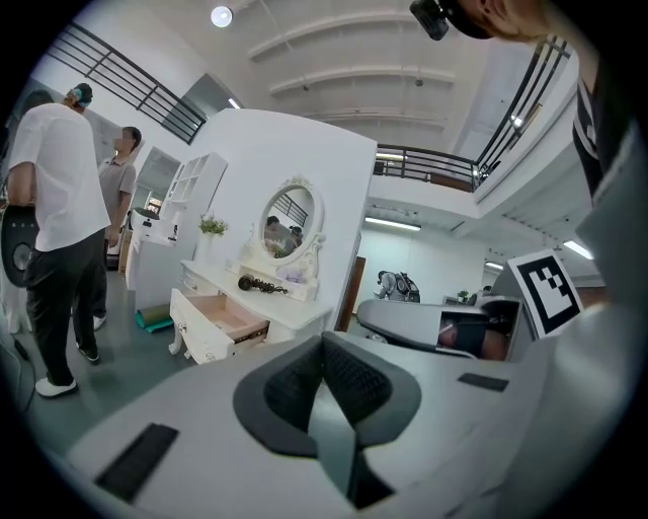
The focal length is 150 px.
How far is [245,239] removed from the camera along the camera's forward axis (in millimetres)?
1196

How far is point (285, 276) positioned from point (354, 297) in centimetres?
167.9

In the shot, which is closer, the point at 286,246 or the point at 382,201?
the point at 286,246

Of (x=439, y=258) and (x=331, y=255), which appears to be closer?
(x=331, y=255)

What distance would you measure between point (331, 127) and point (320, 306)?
1.506m

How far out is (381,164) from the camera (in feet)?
8.933

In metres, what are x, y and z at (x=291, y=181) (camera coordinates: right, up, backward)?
(-0.235, 0.572, -1.095)

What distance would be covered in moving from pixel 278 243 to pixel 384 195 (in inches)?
84.06

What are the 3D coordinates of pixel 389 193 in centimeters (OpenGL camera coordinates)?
(116.2, 108.2, -238.3)

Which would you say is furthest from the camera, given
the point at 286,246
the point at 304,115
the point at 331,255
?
the point at 304,115

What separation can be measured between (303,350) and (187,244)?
6.341 ft

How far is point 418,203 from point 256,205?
7.927ft

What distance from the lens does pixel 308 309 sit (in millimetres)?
702

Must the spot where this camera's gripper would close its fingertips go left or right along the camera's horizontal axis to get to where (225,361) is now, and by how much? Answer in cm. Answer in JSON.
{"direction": "left", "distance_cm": 5.8}

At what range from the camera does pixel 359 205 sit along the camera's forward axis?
96.1 cm

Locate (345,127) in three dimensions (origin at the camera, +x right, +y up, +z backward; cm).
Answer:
(84.3, 449.7, -435.2)

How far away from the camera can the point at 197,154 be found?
6.513 feet

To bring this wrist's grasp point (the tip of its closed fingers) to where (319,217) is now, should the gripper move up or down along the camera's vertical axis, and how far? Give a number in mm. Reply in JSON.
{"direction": "up", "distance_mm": 308}

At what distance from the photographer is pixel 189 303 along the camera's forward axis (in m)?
0.417

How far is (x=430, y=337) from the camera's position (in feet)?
0.279

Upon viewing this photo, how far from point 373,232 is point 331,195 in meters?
2.804

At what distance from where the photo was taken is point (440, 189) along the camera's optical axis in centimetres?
210.5

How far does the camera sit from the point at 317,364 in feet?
0.310

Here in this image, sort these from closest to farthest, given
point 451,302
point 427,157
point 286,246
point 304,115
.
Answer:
point 286,246, point 427,157, point 451,302, point 304,115

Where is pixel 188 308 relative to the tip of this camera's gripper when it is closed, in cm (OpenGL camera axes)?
(-44.7, -12.1, -28.5)

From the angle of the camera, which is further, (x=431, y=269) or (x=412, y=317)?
(x=431, y=269)

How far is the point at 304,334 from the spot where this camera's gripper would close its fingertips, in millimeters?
573
